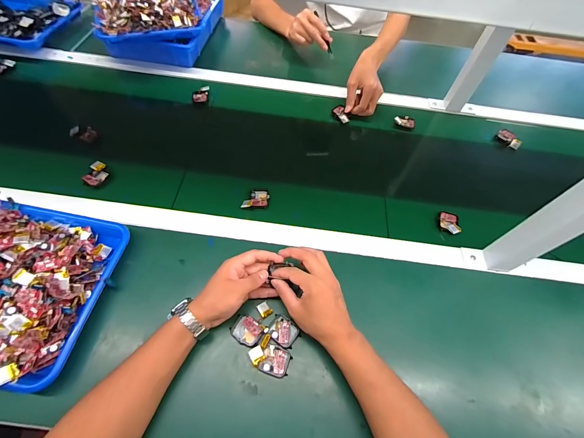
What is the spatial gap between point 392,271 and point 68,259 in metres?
0.509

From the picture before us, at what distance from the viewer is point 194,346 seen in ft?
1.345

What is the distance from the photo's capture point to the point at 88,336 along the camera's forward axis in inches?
16.96

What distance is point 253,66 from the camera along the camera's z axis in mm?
776

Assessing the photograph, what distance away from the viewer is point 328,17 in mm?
944

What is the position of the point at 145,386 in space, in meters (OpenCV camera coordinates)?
(-0.179, 0.204, 0.359)

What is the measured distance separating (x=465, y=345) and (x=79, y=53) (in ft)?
3.439

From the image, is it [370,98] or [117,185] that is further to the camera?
[370,98]

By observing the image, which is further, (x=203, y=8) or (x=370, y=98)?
(x=203, y=8)

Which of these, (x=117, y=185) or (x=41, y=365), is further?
(x=117, y=185)

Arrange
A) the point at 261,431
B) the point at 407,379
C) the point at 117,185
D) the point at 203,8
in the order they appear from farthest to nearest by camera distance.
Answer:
the point at 203,8
the point at 117,185
the point at 407,379
the point at 261,431

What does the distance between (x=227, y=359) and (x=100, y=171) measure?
0.427 m

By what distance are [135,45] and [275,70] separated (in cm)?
34.3

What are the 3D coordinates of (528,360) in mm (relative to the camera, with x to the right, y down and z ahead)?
(360, 216, 449)

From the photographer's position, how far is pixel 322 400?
1.330ft

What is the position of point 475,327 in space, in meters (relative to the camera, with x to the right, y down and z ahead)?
(0.289, 0.172, 0.465)

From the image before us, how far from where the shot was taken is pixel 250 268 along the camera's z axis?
44.5 centimetres

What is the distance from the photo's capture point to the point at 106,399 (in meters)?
0.341

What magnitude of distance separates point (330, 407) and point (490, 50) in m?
0.730

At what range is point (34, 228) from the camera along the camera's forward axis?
463 millimetres

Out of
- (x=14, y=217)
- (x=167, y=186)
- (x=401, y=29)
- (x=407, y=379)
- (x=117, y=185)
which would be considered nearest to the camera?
(x=407, y=379)

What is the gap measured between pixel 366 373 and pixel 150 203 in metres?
0.517

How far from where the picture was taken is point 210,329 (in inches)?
16.92
